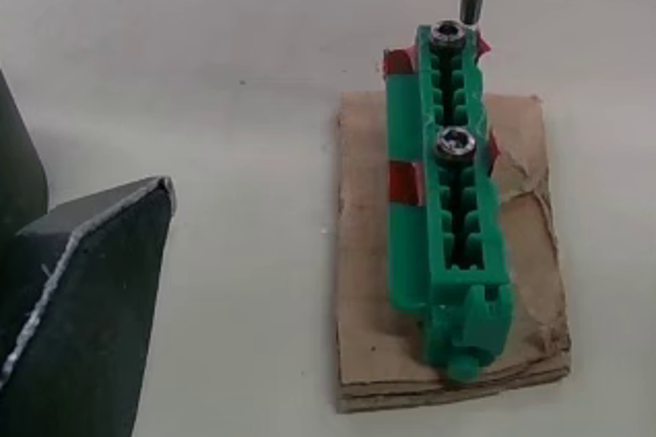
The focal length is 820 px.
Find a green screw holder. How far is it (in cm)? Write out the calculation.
Pixel: (448, 244)
Endpoints: (389, 208), (498, 196)
Size in pixels = √((498 − 389)² + (208 − 196)²) = 110 px
Actual size ≈ 1.3 cm
Depth = focal length × actual size / size in pixels = 820 × 1.3 / 110 = 9.7 cm
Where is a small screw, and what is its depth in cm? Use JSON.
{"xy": [456, 145], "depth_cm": 9.0}
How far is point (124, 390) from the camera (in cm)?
8.5
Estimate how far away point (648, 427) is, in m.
0.087
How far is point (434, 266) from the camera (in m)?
0.085
